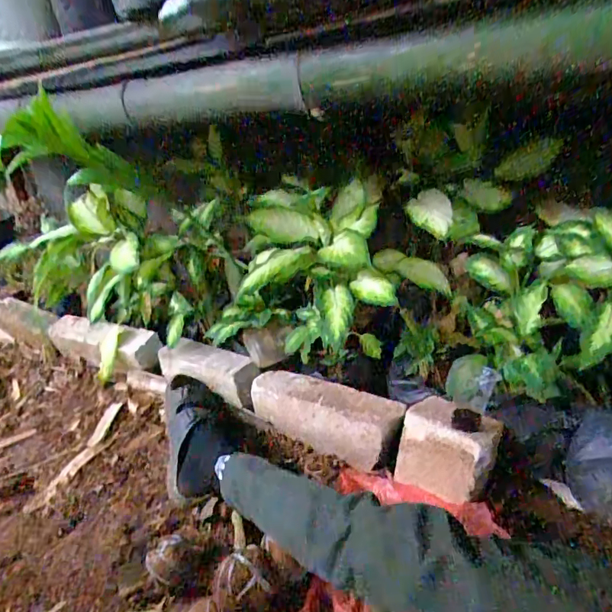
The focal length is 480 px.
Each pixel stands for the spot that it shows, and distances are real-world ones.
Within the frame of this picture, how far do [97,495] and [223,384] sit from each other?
0.323 m

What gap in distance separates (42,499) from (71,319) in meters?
0.465

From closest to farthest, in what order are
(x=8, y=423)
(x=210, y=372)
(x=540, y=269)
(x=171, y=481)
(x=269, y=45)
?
(x=269, y=45), (x=540, y=269), (x=171, y=481), (x=210, y=372), (x=8, y=423)

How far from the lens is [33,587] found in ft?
2.551

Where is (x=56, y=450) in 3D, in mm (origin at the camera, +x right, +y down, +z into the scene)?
(-561, 324, 1067)

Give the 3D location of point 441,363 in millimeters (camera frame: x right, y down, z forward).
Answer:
(261, 111, 916)

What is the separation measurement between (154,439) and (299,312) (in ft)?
1.340

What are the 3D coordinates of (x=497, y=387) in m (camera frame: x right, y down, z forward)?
(0.316, 0.134, 0.782)

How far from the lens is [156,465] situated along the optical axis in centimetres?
95.3

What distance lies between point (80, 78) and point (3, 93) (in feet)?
0.808

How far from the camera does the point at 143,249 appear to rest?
47.54 inches

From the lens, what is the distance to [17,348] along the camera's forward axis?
4.725 feet

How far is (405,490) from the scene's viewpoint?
828 millimetres

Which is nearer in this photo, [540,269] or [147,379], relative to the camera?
[540,269]

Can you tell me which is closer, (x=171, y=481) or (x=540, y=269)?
(x=540, y=269)

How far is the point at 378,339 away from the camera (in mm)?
944

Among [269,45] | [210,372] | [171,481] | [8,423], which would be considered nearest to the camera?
[269,45]

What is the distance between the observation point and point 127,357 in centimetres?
115.7

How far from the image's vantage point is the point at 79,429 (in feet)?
3.693

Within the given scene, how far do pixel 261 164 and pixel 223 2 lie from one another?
0.501m

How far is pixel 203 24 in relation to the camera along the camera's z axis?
505 millimetres

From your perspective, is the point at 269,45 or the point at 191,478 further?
the point at 191,478

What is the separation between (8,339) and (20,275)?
356 millimetres
